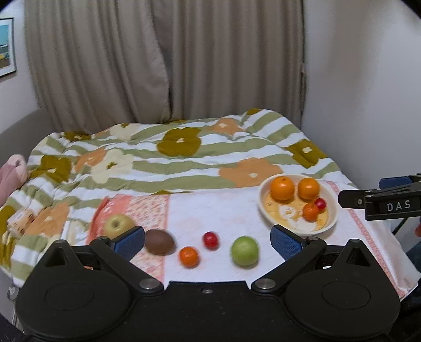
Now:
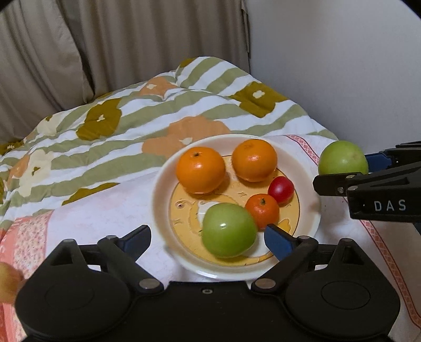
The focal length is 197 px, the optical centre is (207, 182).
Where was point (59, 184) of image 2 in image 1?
[139, 182]
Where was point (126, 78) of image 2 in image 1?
[199, 112]
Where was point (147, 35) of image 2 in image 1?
[223, 79]
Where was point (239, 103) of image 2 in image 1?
[291, 154]
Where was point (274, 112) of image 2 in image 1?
[316, 165]
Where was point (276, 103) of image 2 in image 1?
[319, 159]
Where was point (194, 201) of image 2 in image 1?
[276, 203]
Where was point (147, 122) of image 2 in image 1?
[222, 154]
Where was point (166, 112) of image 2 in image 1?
[238, 150]
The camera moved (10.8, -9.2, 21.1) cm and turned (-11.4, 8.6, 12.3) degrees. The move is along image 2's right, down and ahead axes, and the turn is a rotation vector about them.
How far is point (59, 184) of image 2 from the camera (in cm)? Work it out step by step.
Match in image 1: (139, 182)
Lens distortion: too large to triangulate
Depth by eye ≈ 57.8 cm
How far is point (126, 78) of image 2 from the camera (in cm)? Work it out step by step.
Match in image 1: (199, 112)
Lens distortion: too large to triangulate
Depth by eye ≈ 103.4 cm
